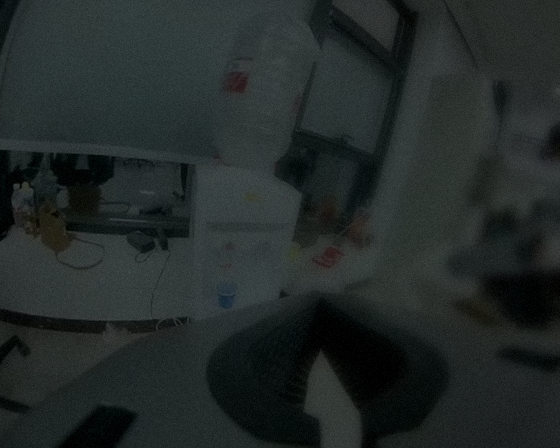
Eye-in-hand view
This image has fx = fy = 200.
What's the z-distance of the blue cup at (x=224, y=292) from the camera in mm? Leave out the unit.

619

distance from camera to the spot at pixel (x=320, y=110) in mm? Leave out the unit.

1161

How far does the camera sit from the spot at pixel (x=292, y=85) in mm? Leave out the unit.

481

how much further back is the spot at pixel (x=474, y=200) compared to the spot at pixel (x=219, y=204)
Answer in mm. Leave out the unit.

608

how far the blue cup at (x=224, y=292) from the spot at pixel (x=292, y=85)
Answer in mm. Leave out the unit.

653

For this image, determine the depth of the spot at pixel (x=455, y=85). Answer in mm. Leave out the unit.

850

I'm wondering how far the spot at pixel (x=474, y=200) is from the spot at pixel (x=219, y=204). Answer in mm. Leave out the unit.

1798

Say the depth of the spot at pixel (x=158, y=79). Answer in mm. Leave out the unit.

764

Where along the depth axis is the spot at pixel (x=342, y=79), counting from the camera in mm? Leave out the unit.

1112

